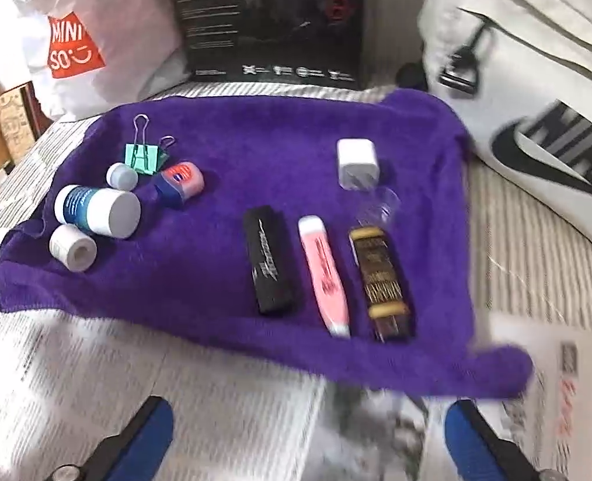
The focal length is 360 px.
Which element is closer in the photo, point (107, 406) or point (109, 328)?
point (107, 406)

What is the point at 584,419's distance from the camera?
0.141m

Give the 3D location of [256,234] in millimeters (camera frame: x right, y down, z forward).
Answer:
(-25, -4, 232)

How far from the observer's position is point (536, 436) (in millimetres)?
145

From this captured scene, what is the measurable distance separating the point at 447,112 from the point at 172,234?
9.06 inches

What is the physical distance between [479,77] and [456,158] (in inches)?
2.82

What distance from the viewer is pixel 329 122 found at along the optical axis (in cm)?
29.3

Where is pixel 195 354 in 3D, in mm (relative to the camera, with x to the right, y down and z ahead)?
(-61, 66, 201)

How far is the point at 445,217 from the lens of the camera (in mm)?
215

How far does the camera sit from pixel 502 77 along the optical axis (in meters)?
0.216

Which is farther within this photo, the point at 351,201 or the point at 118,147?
the point at 118,147

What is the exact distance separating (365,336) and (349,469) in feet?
0.244

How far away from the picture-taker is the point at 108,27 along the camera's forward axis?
0.970 feet

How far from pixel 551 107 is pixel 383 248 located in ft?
0.543

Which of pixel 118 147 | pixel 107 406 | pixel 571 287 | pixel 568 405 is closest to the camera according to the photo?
pixel 568 405

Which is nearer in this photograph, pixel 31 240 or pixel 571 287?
pixel 571 287

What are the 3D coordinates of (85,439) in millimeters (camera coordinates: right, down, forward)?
(-134, 116, 169)

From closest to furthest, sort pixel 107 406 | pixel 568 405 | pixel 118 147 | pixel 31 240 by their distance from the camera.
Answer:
pixel 568 405
pixel 107 406
pixel 31 240
pixel 118 147

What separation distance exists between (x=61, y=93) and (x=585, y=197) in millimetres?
558

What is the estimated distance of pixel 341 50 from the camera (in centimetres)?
33.7

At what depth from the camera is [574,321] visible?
189mm

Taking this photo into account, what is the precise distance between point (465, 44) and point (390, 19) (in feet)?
0.592

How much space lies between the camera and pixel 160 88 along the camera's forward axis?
407 mm
